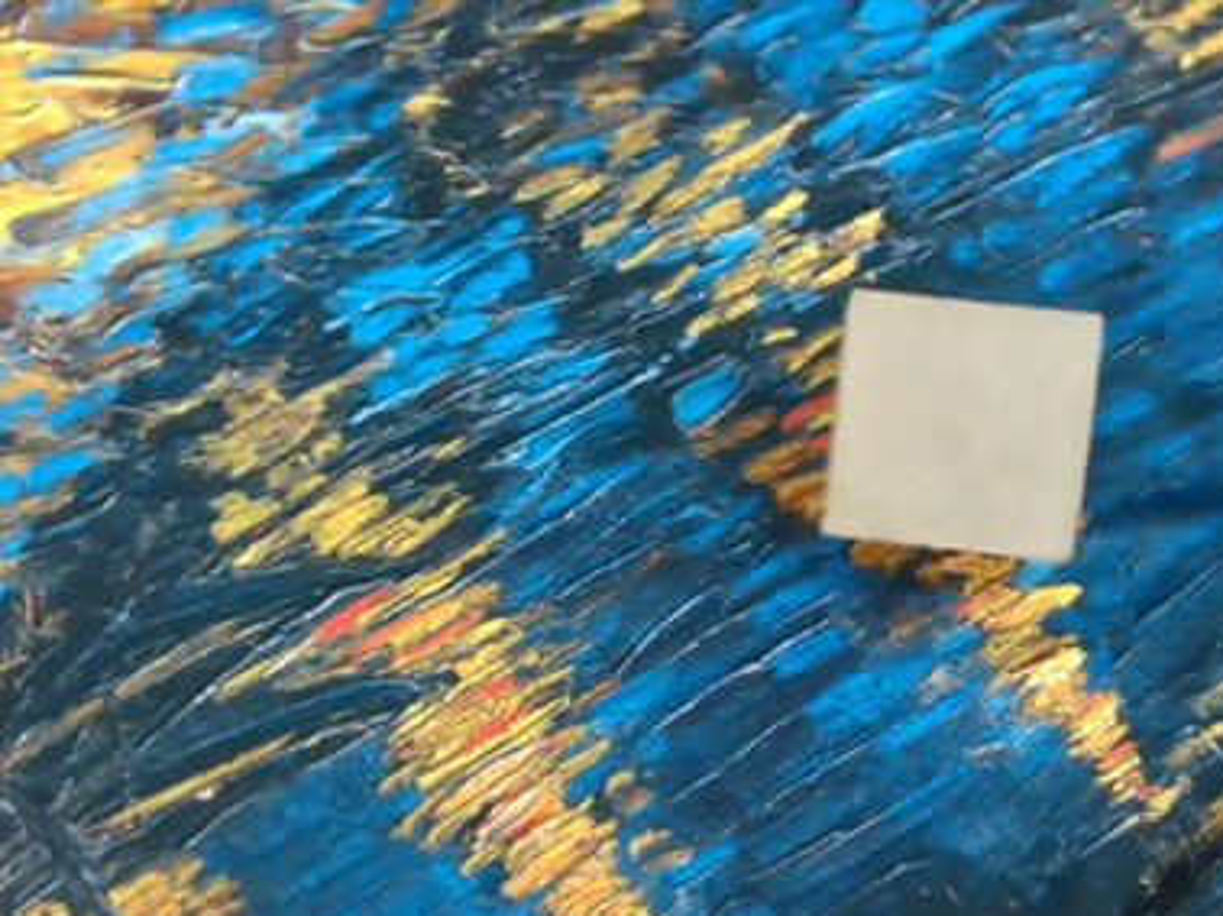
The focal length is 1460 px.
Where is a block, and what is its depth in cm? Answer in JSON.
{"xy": [965, 373], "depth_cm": 34.3}
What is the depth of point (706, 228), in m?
0.400
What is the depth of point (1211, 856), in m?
0.406
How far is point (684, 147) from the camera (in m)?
0.398
